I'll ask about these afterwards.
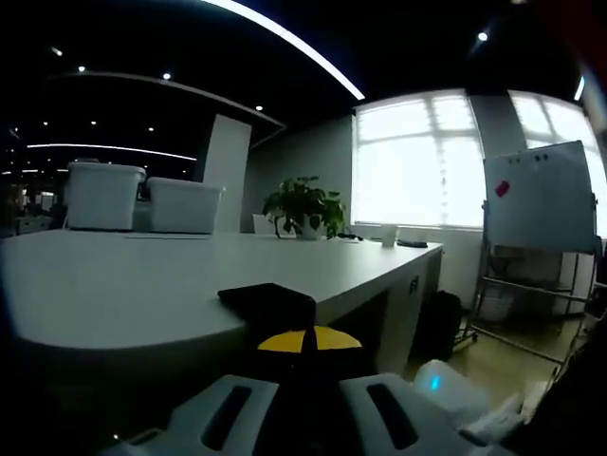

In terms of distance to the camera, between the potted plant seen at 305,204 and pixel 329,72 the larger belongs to pixel 329,72.
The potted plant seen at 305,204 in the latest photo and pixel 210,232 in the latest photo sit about 0.51 m from each other.
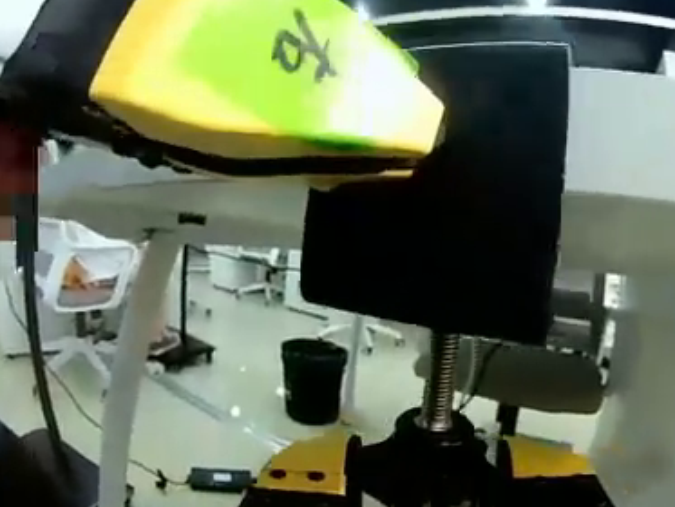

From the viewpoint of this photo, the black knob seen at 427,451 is 0.08 m away.
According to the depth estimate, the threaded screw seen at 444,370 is 0.09 m from the camera.
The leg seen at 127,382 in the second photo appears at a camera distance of 0.60 m.
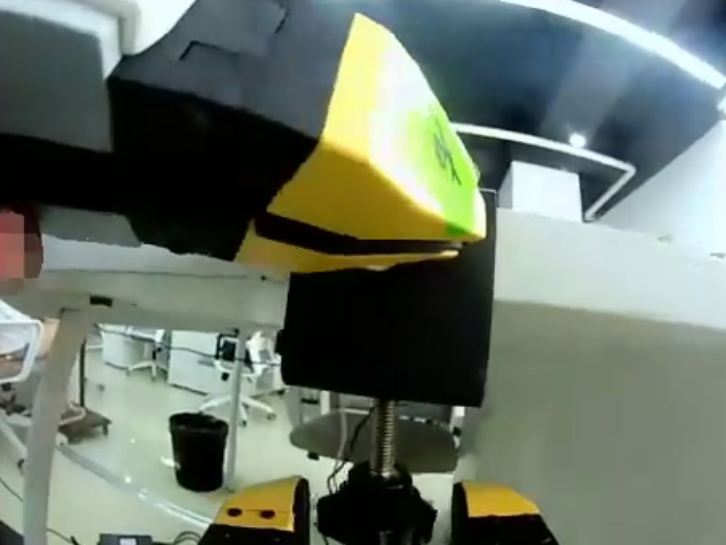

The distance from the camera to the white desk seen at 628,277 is 0.07 m.
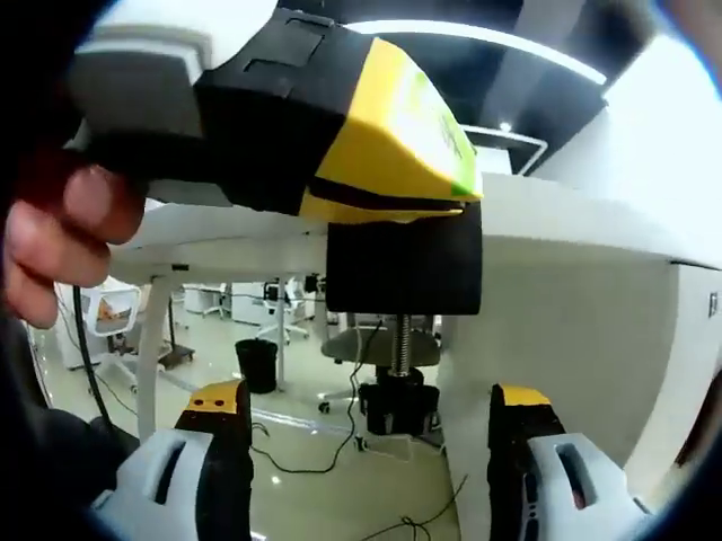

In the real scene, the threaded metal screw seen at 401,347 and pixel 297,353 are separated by 2.15 m, point to point.
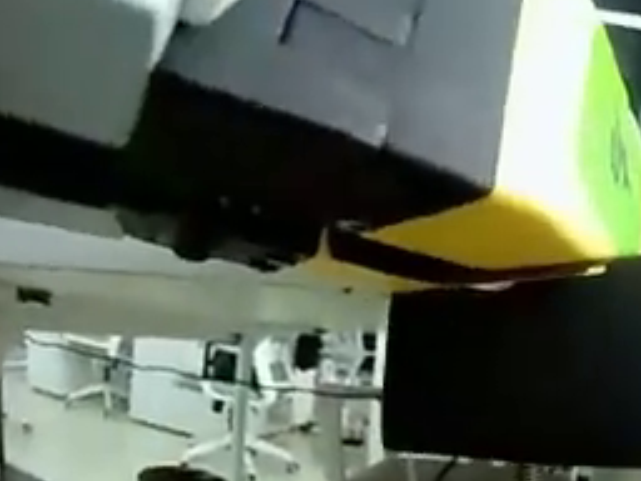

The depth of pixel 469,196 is 0.04 m.
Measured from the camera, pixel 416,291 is 0.08 m away.
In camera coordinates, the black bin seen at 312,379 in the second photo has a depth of 1.38 m.
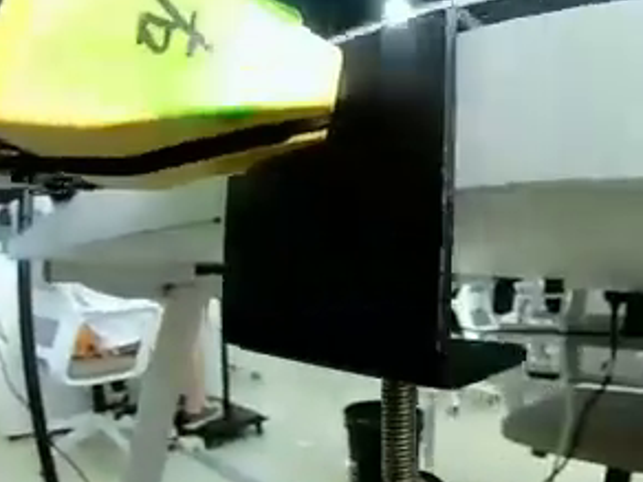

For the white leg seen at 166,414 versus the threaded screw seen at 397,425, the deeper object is the white leg.
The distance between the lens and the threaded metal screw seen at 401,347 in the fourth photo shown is 0.10 m.
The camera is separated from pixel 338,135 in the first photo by 3.03 m.
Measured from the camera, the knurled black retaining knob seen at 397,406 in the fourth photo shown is 0.09 m away.
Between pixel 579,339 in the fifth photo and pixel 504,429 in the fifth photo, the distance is 0.02 m.
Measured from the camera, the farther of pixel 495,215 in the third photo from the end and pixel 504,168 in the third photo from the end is pixel 504,168 in the third photo from the end.
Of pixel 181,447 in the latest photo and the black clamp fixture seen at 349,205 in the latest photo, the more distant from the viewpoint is pixel 181,447 in the latest photo.
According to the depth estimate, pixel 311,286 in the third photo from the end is 2.51 m from the camera.
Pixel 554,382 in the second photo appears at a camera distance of 0.79 m.
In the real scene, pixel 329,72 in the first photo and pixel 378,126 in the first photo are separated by 1.13 m, point to point.
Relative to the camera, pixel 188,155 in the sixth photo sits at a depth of 0.06 m.
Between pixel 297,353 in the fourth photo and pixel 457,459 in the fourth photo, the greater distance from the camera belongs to pixel 297,353 in the fourth photo.
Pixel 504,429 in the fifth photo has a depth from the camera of 0.07 m.
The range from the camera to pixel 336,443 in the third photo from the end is 0.82 m.
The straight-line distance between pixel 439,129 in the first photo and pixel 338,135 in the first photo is 1.67 m.
